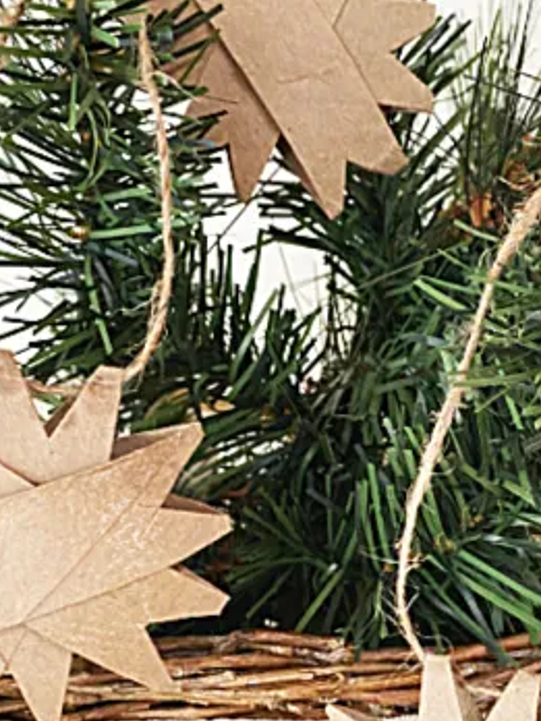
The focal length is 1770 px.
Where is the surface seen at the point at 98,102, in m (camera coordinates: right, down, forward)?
(-0.04, -0.06, 0.44)

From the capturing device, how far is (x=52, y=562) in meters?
0.44

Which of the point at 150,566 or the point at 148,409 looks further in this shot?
the point at 148,409

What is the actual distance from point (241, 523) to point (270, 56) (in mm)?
133

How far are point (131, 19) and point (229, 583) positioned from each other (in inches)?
6.3

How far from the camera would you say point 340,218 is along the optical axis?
0.52 metres

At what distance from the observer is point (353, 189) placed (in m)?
0.52

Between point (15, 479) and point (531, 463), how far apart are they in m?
0.13

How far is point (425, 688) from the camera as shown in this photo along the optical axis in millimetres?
422

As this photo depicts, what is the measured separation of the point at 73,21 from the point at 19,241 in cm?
8

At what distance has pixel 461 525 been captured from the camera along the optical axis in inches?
18.4

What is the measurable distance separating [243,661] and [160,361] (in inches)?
3.9

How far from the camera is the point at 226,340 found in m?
0.55

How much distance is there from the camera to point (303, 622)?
482 mm

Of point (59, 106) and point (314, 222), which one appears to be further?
point (314, 222)

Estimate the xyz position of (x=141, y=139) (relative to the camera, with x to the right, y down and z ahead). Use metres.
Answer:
(-0.03, -0.06, 0.46)

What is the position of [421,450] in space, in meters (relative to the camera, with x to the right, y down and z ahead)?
(0.04, 0.02, 0.46)

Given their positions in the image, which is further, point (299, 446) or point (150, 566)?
point (299, 446)

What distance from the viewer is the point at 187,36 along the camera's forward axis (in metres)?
0.50

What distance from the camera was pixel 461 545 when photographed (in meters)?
0.47

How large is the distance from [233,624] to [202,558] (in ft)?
0.07
